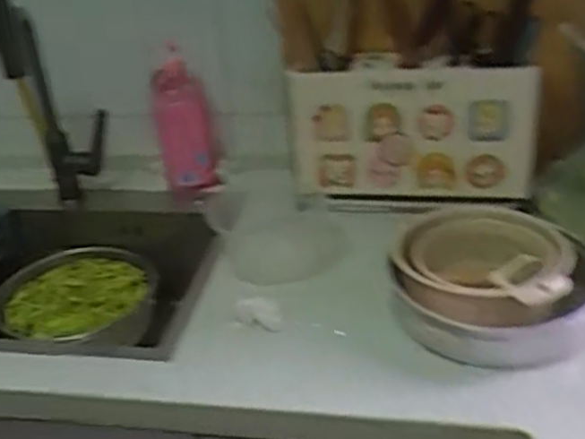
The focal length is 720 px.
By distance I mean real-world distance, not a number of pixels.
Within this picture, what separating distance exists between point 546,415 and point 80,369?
0.541 m

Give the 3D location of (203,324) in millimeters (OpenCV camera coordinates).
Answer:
(-115, 136, 924)

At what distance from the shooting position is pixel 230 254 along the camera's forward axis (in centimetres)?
104.4

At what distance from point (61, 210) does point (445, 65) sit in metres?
0.701

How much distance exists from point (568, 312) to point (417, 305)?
16.9cm

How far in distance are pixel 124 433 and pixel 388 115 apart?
0.567 m

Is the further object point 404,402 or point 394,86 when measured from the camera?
point 394,86

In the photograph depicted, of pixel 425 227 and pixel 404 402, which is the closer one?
pixel 404 402

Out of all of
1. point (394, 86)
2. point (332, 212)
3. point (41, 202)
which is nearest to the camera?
point (394, 86)

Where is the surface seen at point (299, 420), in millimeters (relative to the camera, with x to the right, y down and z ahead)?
(8, 224, 800)

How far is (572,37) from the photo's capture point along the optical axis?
1090mm

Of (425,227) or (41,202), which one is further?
(41,202)

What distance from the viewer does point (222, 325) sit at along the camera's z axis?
0.919m

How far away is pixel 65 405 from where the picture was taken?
2.785ft

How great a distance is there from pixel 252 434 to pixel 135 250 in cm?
48.2

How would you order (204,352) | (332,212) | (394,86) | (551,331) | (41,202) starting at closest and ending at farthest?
(551,331) < (204,352) < (394,86) < (332,212) < (41,202)

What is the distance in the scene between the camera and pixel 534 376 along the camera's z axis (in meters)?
0.810

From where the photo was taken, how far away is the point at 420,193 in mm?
1089

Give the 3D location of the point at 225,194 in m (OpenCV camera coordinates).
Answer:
(-0.111, -0.041, 1.183)

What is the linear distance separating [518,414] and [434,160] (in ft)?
1.293

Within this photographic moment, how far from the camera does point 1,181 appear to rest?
1342 millimetres

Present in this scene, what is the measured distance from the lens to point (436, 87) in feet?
3.369

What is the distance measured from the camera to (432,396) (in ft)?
2.694
